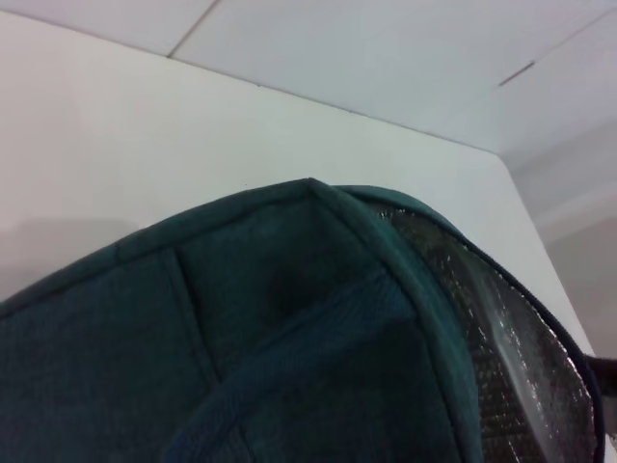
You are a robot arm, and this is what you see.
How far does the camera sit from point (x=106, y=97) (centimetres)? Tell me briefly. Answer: The distance from the camera to point (x=106, y=97) is 40.5 cm.
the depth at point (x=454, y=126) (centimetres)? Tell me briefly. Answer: Relative to the camera, point (x=454, y=126) sits at a depth of 75.0 cm.
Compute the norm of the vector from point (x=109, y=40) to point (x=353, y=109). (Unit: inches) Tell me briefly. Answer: Point (x=109, y=40) and point (x=353, y=109) are 11.0 in apart.
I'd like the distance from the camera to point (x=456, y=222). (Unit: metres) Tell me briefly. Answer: In camera coordinates, point (x=456, y=222) has a depth of 0.704 m.
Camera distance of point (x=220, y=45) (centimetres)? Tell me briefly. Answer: The range from the camera to point (x=220, y=45) is 46.9 cm.
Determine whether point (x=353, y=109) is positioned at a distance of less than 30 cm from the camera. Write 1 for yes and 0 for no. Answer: 0
